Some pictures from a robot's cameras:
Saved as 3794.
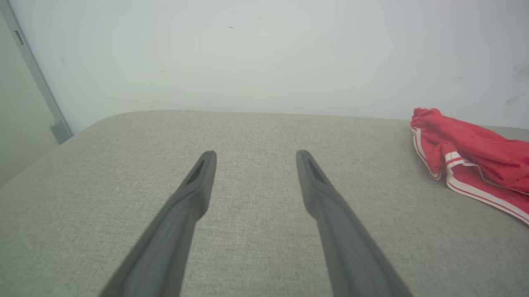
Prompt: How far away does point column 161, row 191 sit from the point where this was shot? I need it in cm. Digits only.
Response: 24.4

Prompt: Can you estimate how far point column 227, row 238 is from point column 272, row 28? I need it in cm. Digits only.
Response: 50.2

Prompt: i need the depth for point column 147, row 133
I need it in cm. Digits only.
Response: 36.6

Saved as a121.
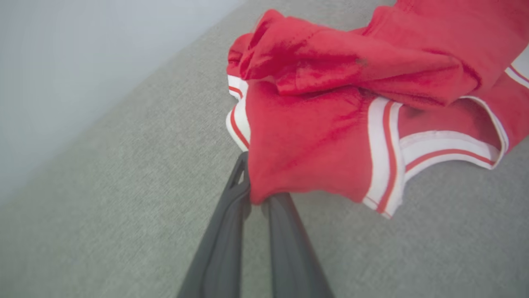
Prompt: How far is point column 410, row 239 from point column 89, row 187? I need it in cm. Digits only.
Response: 30.5

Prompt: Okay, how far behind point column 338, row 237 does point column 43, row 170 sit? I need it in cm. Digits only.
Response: 8.9

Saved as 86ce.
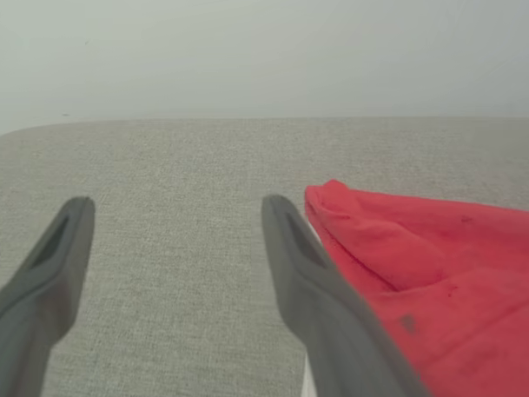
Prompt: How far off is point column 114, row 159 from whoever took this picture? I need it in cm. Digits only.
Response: 38.1

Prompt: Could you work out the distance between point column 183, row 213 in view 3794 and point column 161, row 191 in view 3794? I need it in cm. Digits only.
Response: 20.2

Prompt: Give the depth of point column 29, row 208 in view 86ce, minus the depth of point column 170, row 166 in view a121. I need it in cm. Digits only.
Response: 11.6

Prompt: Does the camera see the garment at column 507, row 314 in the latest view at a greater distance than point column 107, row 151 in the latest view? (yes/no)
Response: No.

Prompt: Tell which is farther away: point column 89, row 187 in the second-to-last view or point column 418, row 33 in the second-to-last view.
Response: point column 89, row 187 in the second-to-last view

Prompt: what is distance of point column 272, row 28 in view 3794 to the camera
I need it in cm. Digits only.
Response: 51.3

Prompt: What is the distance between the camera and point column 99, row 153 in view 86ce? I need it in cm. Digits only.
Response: 39.2

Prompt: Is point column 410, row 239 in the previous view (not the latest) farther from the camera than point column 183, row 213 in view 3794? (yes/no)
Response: Yes.

